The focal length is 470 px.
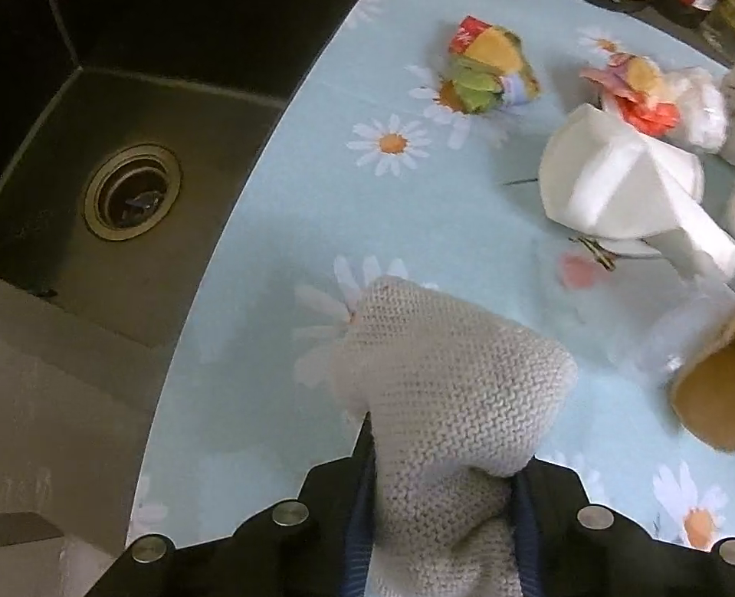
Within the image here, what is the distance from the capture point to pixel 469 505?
0.087 metres

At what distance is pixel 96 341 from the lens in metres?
0.177

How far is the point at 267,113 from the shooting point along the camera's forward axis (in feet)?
1.474

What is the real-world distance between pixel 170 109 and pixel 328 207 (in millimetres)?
357

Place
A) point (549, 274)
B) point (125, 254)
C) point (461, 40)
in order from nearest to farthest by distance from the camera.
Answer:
point (549, 274) → point (461, 40) → point (125, 254)

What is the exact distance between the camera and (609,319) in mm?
191

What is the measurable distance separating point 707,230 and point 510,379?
0.133m

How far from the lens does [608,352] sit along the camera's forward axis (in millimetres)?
186

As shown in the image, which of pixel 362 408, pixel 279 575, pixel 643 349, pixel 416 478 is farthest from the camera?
pixel 643 349

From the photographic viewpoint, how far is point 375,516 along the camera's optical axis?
0.300ft

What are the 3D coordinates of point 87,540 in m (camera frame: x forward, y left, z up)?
(0.151, 0.119, -0.095)

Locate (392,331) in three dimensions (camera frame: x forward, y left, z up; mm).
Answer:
(120, -6, -8)

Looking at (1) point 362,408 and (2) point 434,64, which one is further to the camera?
(2) point 434,64

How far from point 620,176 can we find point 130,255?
15.70 inches

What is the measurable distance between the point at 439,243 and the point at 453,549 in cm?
13.8

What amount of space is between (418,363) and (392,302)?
2.9cm

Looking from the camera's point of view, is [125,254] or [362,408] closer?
[362,408]

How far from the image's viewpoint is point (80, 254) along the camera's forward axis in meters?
0.396

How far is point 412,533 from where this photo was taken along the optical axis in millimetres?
86

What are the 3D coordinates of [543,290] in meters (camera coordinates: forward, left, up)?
(0.196, -0.076, 0.004)

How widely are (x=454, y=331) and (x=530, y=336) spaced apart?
0.057ft

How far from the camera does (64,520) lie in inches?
6.00

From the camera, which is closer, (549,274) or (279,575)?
(279,575)
